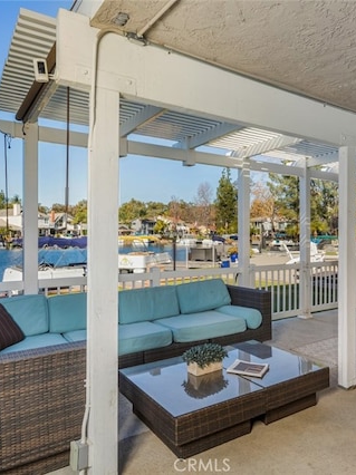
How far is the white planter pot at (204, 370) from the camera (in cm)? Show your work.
Opposite edges: (186, 369), (222, 368)
Real size ~ 27.8 cm
Apparent size = sqrt((222 - 186)**2 + (369 - 368)**2) = 36 px
Focal length ~ 360 px
Depth = focal length * real size / apparent size = 360 * 27.8 / 36 = 278.0 cm
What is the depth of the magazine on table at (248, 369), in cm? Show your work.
Opposite edges: (229, 366), (267, 371)
Real size ~ 30.7 cm
Apparent size = sqrt((267 - 229)**2 + (371 - 366)**2) = 38 px
Depth = focal length * real size / apparent size = 360 * 30.7 / 38 = 290.8 cm
